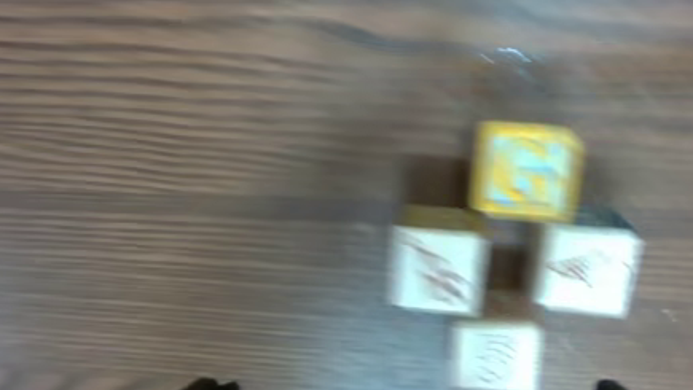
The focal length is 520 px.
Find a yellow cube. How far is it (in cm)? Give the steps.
Pixel: (528, 156)
Edges: (522, 218), (532, 123)
Size in pixels = √((532 - 522)² + (218 - 123)²) = 96 px
True size ≈ 3.1 cm
Distance from the camera = focal length · true size / size in pixels = 520 · 3.1 / 96 = 16.8 cm
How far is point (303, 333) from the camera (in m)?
0.227
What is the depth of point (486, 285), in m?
0.213
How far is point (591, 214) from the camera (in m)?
0.195
